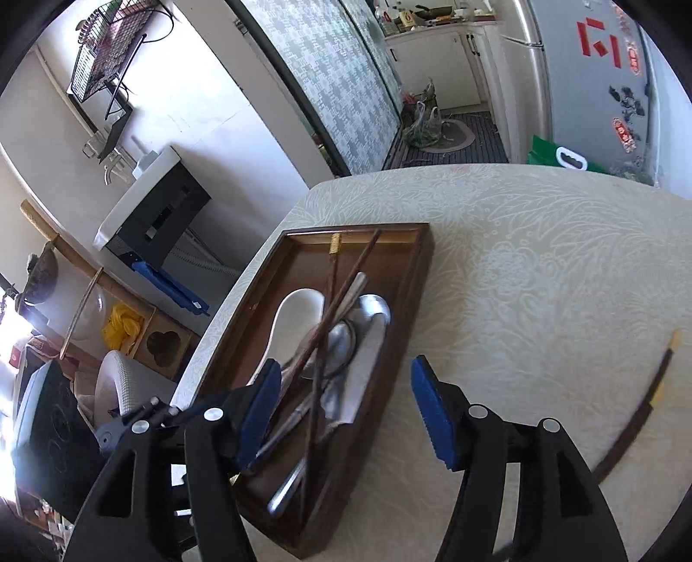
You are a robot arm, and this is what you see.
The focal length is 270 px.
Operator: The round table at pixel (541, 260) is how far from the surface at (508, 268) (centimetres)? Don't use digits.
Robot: three centimetres
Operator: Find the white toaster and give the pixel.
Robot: no white toaster in view
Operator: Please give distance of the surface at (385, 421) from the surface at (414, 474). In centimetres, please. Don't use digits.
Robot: four centimetres
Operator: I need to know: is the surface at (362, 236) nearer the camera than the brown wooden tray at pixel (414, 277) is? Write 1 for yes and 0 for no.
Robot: 0
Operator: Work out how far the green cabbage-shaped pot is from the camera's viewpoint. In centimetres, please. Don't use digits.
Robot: not in the image
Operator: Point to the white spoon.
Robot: (293, 314)
